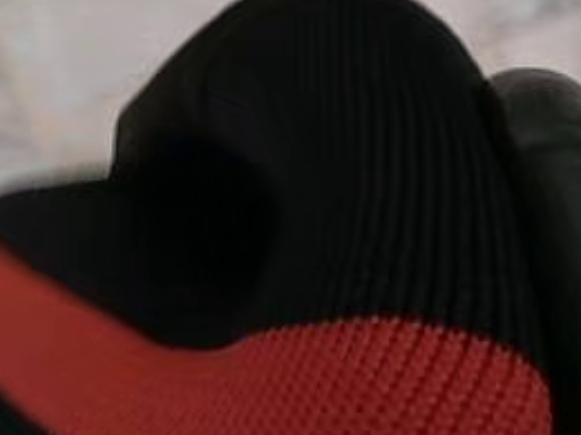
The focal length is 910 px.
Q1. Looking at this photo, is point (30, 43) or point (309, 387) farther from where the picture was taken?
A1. point (30, 43)

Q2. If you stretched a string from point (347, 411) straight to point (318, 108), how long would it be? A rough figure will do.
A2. ~26 mm

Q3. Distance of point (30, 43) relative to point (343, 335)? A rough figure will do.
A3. ~857 mm

